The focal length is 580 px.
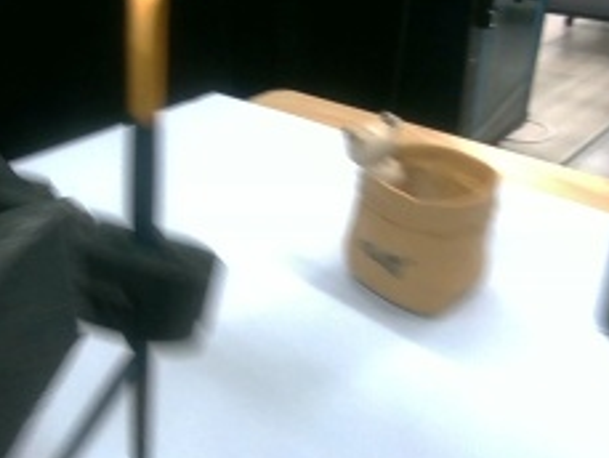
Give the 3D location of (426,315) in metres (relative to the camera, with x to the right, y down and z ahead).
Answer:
(0.070, 0.050, 0.332)

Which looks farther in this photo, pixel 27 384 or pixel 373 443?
pixel 373 443

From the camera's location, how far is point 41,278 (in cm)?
7.8

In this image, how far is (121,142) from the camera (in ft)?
1.827

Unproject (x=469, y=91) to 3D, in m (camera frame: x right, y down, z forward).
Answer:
(0.467, -0.388, 1.645)

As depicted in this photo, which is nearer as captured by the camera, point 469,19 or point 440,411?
point 440,411

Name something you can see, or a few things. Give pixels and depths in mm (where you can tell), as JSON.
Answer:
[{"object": "basket", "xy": [421, 227], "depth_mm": 303}, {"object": "pen", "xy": [144, 91]}]

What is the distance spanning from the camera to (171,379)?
298mm

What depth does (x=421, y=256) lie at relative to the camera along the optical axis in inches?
12.26

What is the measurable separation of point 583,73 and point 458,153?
117.75 inches

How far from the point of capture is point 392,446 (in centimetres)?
26.1

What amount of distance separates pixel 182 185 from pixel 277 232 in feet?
0.367

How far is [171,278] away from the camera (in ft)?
0.482

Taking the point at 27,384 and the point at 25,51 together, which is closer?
the point at 27,384

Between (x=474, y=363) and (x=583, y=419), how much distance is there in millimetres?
57

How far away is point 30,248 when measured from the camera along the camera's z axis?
2.99 inches

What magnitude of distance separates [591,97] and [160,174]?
103.07 inches

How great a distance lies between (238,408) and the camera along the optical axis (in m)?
0.281
